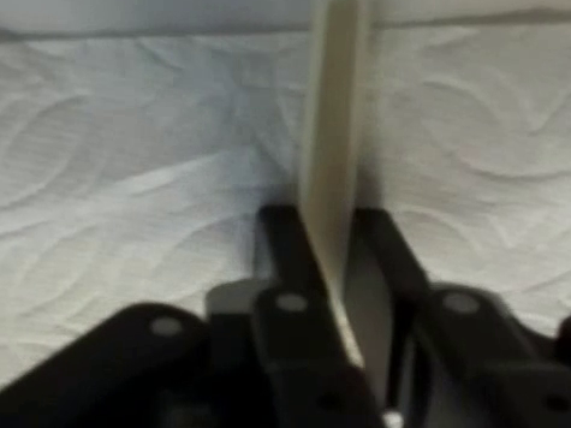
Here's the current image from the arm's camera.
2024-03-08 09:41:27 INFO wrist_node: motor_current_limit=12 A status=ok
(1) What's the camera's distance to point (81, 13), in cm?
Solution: 14 centimetres
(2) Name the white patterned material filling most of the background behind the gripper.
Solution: Looks like an embossed paper towel
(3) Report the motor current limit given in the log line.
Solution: 12 A
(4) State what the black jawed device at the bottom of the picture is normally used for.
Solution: It is used for grasping and holding objects.
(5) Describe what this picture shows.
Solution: A blurry close-up shows a black gripper at the bottom with a long, thin, pale object between its fingers, in front of a white embossed surface.
